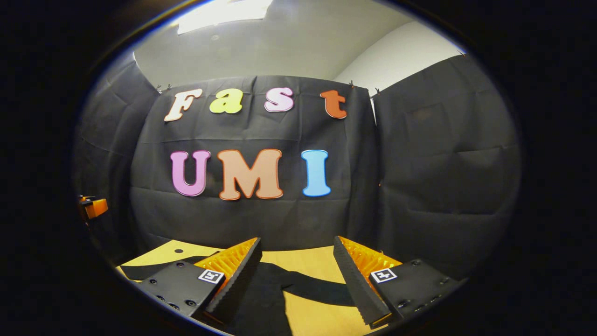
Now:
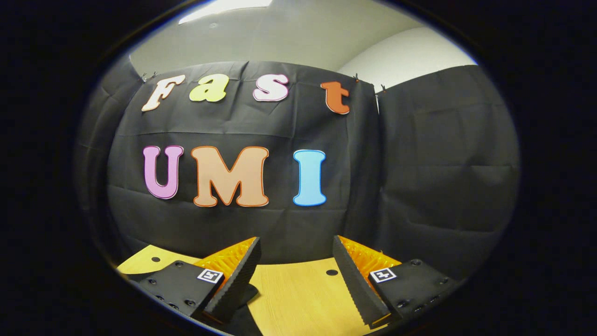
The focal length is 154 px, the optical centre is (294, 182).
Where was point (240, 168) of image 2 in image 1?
[259, 167]
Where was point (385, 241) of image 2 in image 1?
[387, 228]
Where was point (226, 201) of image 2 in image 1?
[248, 195]
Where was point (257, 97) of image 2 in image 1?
[268, 109]
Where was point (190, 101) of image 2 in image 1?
[211, 113]
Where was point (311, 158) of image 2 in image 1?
[316, 157]
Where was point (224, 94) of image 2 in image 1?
[240, 107]
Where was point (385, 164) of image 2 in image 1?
[383, 160]
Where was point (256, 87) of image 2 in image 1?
[266, 99]
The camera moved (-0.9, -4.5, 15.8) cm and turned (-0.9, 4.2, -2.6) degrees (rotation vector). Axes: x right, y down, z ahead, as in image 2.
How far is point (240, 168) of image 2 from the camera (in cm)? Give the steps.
Match in image 1: (259, 167)
Lens distortion: small
With the camera's turn undone = (259, 167) rotated by (0.9, -4.2, 2.6) degrees = (248, 162)
Shift in x = 248 - 240 = 8 px, too small to triangulate
Depth by eye ≈ 62.8 cm
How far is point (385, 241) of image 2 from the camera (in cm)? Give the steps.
Match in image 1: (387, 228)
Lens distortion: too large to triangulate
Depth by eye ≈ 77.9 cm
